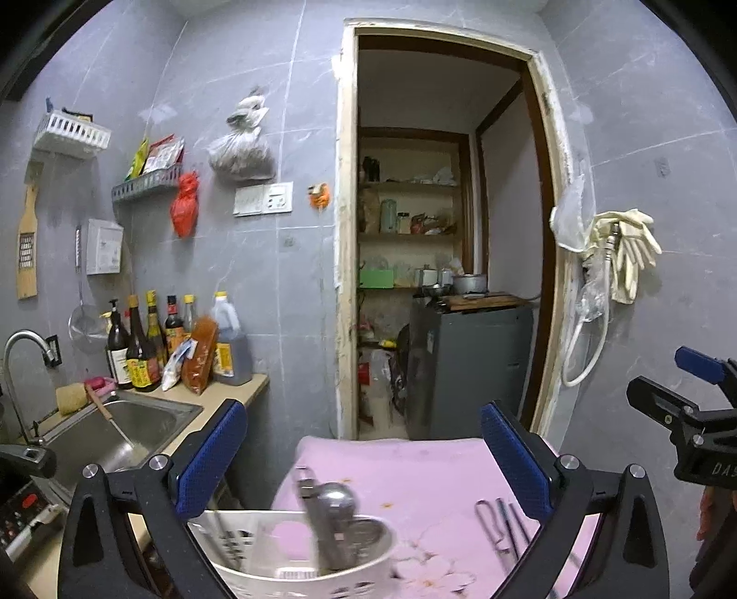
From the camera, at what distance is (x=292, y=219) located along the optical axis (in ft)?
2.33

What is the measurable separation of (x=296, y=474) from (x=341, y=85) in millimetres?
978

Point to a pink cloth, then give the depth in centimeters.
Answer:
(429, 475), 39.7 centimeters

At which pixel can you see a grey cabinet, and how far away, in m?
(465, 369), 1.172 m

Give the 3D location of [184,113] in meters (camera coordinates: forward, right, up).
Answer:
(0.622, -0.614, 0.709)

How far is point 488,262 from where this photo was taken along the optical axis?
176.3 cm

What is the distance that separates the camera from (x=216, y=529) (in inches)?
6.84

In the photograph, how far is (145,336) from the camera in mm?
676

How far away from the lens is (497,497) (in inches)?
13.12

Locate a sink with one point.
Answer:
[86, 445]

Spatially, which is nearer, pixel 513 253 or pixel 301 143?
pixel 301 143

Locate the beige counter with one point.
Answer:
[217, 401]

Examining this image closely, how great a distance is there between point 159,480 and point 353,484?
384mm

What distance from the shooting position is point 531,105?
69.7cm

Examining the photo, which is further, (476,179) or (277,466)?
(476,179)

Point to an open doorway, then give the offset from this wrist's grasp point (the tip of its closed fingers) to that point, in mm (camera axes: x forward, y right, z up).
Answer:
(442,258), offset (1933, 595, 508)

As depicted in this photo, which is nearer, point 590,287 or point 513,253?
point 590,287

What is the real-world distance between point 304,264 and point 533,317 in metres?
1.05

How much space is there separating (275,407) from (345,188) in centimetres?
67.4

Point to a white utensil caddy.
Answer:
(295, 566)

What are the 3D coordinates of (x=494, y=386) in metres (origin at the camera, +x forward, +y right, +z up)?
(1.203, 0.609, -0.307)

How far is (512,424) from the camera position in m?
0.09

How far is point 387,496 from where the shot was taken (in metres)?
0.36
